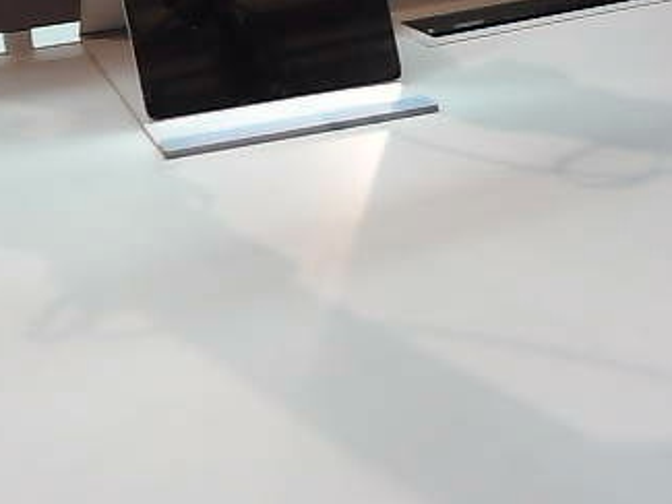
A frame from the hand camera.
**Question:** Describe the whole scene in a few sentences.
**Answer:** A pale white surface with soft grey shadows and faint markings fills most of the view. Near the top, a dark, shiny panel with rounded lower corners rests on a flat, light-coloured base that catches bright light. A long, flat black object lies at the upper right, and part of something dark shows at the upper left.

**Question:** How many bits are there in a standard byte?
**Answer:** Eight

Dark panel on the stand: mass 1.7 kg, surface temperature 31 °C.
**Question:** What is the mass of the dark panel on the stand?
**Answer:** 1.7 kg

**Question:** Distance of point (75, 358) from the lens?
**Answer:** 37.9 centimeters

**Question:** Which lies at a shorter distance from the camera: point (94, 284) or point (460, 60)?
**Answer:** Point (94, 284)

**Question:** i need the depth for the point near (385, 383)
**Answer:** 37.4 centimeters

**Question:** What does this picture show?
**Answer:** A mostly bare white surface with a dark, glossy panel on a light-coloured stand near the top edge.

